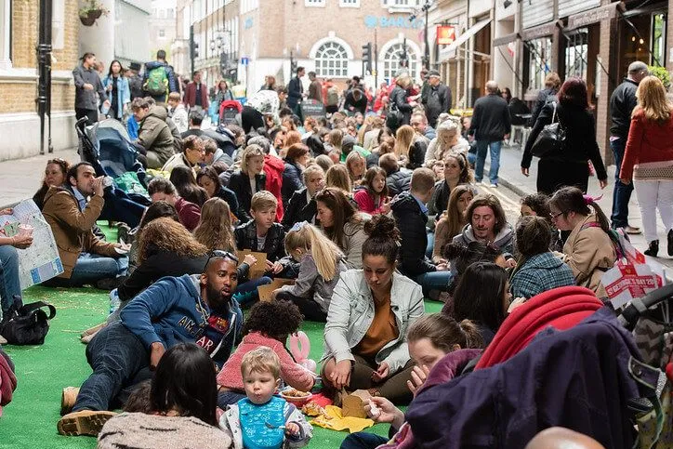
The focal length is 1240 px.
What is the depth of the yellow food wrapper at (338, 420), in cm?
733.0
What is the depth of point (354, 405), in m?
7.461
